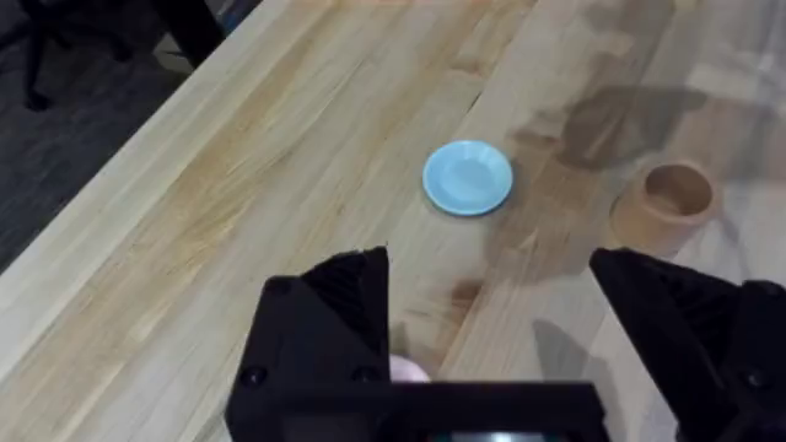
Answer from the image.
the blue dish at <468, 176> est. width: 7.9 cm
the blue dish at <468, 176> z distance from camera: 41.0 cm
